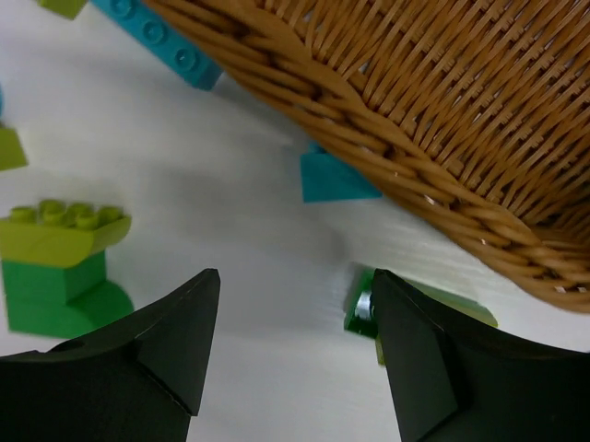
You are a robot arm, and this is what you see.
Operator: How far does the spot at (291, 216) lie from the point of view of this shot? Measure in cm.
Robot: 17.8 cm
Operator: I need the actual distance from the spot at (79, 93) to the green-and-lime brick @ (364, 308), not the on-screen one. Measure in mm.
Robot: 173 mm
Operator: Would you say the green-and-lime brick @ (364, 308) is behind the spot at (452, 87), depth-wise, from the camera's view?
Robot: yes
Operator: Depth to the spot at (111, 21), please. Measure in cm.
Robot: 16.3 cm
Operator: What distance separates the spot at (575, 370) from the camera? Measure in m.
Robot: 0.044 m
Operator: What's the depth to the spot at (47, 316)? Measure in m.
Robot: 0.170 m
